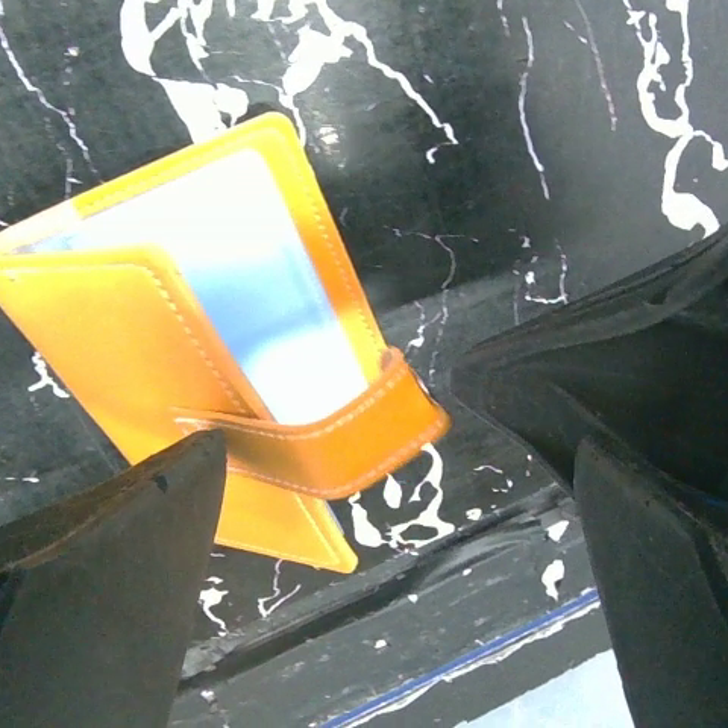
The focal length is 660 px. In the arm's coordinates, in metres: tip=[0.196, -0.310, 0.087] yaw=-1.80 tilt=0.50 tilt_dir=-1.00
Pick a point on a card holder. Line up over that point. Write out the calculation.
Card holder: at (138, 367)
Where the gripper would land: (330, 340)
Gap right in the image ≈ -0.051 m
Gap up in the image ≈ 0.014 m (measured parallel to the ground, though from here the point appears below the landing spot)
Image right, in the arm's axes = (cos(yaw), sin(yaw)) = (cos(-1.80), sin(-1.80)) = (-0.227, -0.974)
Image up, in the arm's axes = (-sin(yaw), cos(yaw)) = (0.974, -0.227)
Move = gap right × image right + gap up × image up = -0.051 × (-0.227, -0.974) + 0.014 × (0.974, -0.227) = (0.025, 0.046) m
Target = tip + move = (0.196, -0.310) + (0.025, 0.046) = (0.221, -0.264) m
Distance to move = √(0.025² + 0.046²) = 0.052 m
Lined up before moving (within 0.02 m)? 0.052 ≥ 0.02, so no
